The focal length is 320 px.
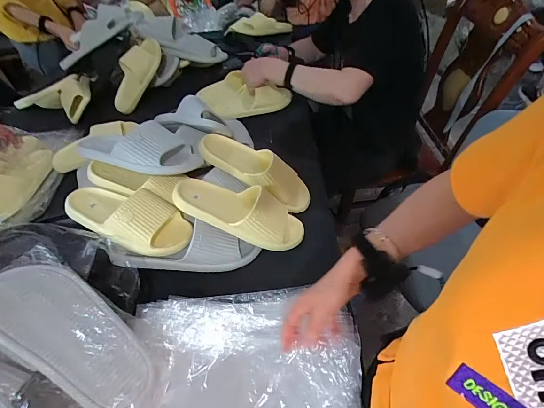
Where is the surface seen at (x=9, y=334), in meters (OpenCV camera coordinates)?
(-0.335, 0.167, 0.410)

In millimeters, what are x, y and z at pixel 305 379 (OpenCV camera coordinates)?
(45, 236, 432)

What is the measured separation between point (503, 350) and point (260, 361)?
1.182ft

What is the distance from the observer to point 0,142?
2.964 ft

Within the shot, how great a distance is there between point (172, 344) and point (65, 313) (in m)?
0.152

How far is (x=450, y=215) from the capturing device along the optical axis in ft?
1.306

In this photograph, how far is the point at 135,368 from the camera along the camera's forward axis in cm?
41.7

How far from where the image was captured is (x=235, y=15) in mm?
2003

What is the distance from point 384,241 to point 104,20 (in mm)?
1194

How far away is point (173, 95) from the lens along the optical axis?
1219mm

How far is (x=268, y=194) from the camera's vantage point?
0.663 m

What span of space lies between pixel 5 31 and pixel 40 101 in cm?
70.9

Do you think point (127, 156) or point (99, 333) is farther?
point (127, 156)

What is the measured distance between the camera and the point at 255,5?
212.7 centimetres

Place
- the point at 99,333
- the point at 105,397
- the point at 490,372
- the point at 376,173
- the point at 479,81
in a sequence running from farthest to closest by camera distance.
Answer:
the point at 376,173
the point at 479,81
the point at 99,333
the point at 105,397
the point at 490,372

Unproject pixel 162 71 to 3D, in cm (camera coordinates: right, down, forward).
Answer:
(-38.7, -46.7, 113.3)

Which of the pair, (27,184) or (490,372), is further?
(27,184)

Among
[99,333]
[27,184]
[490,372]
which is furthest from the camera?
[27,184]

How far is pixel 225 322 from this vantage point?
503 millimetres

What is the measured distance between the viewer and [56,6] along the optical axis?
1.598 meters

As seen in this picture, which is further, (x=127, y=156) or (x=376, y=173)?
(x=376, y=173)

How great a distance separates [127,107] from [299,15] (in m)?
0.918

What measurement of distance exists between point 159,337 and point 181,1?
1740 millimetres
